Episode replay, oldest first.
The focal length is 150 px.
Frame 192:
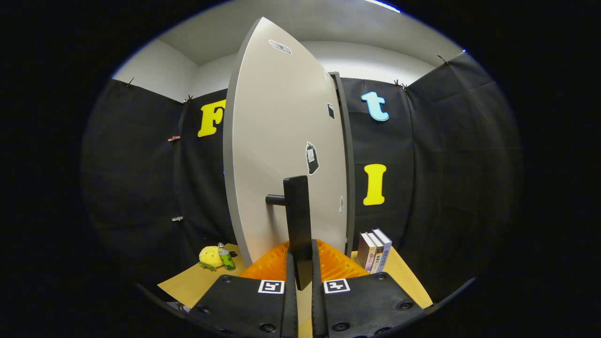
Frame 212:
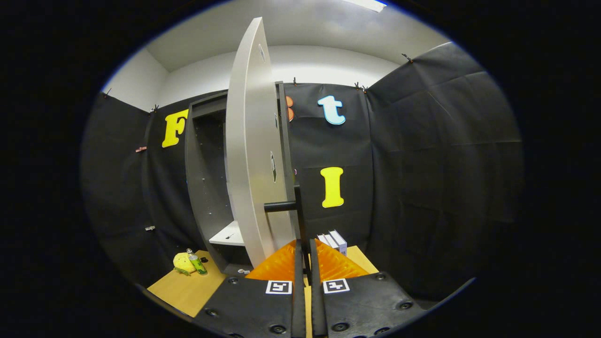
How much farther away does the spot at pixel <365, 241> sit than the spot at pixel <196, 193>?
60.7 centimetres
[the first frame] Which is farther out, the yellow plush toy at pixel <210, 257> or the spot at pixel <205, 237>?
The spot at pixel <205, 237>
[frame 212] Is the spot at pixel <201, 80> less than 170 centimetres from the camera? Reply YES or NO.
YES
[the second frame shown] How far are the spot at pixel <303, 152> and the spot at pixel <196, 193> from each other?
68.4 centimetres
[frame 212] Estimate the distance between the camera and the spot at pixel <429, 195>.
62.6 centimetres
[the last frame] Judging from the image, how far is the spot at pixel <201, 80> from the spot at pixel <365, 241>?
197.2 centimetres
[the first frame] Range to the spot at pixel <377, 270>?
40.6 centimetres
